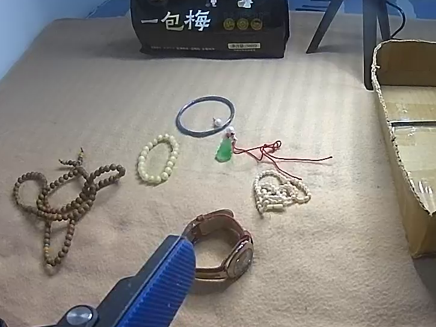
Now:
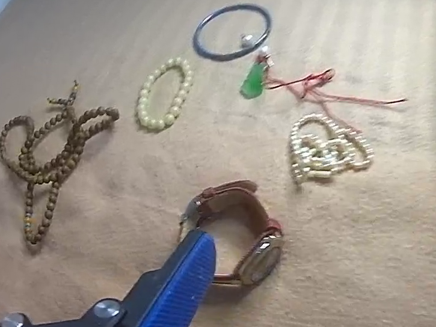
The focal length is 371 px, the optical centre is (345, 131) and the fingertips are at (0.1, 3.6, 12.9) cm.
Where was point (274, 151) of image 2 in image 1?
[243, 194]
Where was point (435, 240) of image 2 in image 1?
[358, 242]
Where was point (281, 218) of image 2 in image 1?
[251, 234]
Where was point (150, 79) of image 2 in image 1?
[145, 149]
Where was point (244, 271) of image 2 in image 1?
[229, 265]
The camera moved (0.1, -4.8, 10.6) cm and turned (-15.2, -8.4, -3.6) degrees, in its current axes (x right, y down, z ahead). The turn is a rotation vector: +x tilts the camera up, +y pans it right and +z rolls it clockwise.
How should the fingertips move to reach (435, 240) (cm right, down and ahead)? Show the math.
Same point in image 1: (358, 242)
Lens distortion: small
With the camera's turn undone = (358, 242) rotated by (15.2, 8.4, 3.6) degrees = (408, 143)
Shift in y = 143 - 240 = -97 px
Pixels from centre = 143 - 131 = 12 px
Depth = (focal length * move down - pixels from centre * move ahead) / shift = (371 * (-4.8) - 12 * 10.6) / (-97) = (-1780.8 - 127.2) / (-97) = -1908 / (-97) = 19.7 cm
Right of the camera: about 5.1 cm
Down from the camera: about 6.1 cm
From the fingertips = (right, down, depth) - fingertips = (5.1, 6.1, 19.7) - (0.1, 3.6, 12.9) = (5.0, 2.5, 6.8) cm
Between the fingers? no
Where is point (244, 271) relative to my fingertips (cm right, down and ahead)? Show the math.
Same point in image 1: (229, 265)
Lens distortion: noticeable, but triangulation still works here
With the camera's turn undone = (229, 265) rotated by (15.2, 8.4, 3.6) degrees = (287, 153)
Shift in y = 153 - 271 = -118 px
Pixels from centre = 153 - 131 = 22 px
Depth = (focal length * move down - pixels from centre * move ahead) / shift = (371 * (-4.8) - 22 * 10.6) / (-118) = (-1780.8 - 233.2) / (-118) = -2014 / (-118) = 17.1 cm
Right of the camera: about -5.0 cm
Down from the camera: about 7.0 cm
From the fingertips = (right, down, depth) - fingertips = (-5.0, 7.0, 17.1) - (0.1, 3.6, 12.9) = (-5.1, 3.4, 4.2) cm
Between the fingers? no
